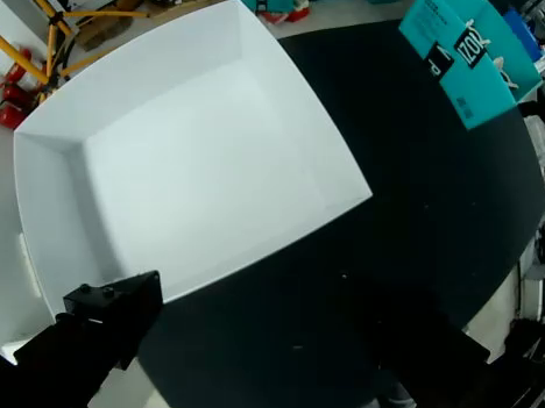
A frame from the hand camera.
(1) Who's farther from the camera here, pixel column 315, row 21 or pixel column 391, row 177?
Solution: pixel column 315, row 21
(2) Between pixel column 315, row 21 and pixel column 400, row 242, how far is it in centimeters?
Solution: 143.7
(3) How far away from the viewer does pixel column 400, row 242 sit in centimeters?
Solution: 36.2
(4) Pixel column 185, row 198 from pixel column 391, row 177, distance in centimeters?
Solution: 32.6
